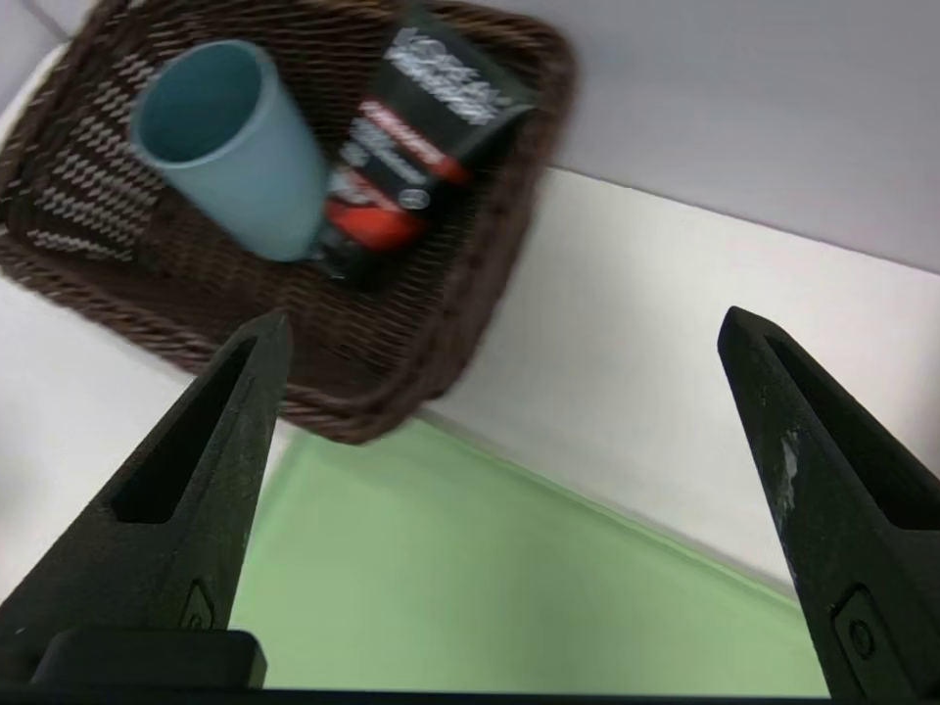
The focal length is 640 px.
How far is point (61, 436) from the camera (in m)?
0.398
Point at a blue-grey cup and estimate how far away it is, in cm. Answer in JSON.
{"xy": [233, 147], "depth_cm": 28.6}
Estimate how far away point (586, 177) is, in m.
0.369
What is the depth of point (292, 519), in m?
0.333
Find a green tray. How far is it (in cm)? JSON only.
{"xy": [502, 587], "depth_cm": 29.3}
